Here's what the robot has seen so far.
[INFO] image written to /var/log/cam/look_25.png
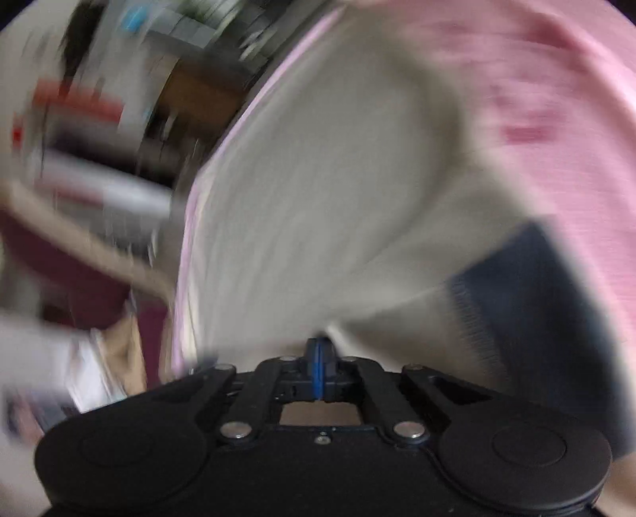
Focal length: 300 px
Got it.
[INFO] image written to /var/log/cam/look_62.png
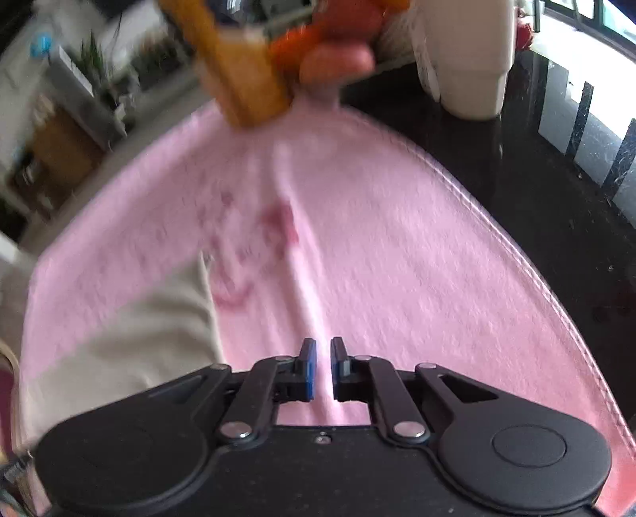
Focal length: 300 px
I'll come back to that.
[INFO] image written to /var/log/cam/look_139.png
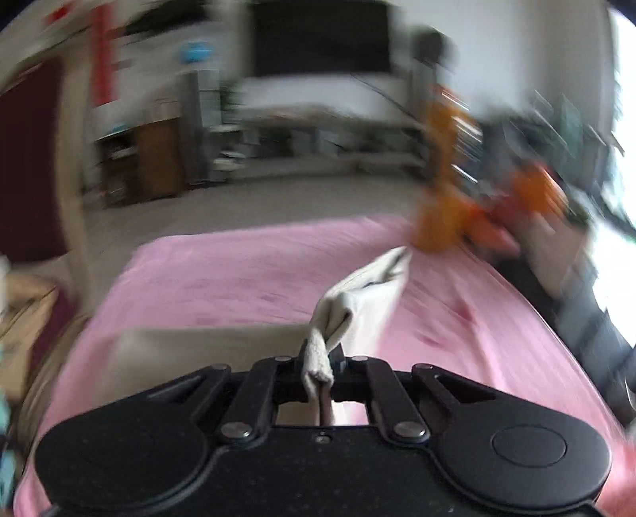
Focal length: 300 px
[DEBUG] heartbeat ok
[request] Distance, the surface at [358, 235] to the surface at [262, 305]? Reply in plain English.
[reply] They're about 0.257 m apart.
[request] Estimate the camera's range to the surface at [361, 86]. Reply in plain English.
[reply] Roughly 2.013 m.
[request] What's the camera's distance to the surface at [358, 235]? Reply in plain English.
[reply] That's 0.572 m.
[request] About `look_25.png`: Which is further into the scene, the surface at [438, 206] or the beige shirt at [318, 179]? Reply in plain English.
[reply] The beige shirt at [318, 179] is more distant.
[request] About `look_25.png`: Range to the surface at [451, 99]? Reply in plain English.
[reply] It's about 0.128 m away.
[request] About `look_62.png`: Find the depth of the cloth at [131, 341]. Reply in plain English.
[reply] Close to 0.221 m.
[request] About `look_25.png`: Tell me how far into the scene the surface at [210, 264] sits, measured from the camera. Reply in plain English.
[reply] About 0.344 m from the camera.
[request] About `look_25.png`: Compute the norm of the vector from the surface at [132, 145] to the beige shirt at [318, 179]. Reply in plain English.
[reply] Straight line: 3.799 m.
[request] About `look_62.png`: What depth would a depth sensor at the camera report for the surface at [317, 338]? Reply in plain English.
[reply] Approximately 0.170 m.
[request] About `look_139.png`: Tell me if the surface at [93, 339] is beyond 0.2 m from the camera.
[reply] Yep
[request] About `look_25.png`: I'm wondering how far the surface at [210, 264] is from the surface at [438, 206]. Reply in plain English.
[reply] Close to 0.291 m.
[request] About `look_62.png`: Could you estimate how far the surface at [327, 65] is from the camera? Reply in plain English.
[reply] The surface at [327, 65] sits about 0.230 m away.
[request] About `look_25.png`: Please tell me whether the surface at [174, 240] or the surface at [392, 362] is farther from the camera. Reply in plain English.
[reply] That would be the surface at [174, 240].
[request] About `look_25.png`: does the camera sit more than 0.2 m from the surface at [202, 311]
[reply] Yep
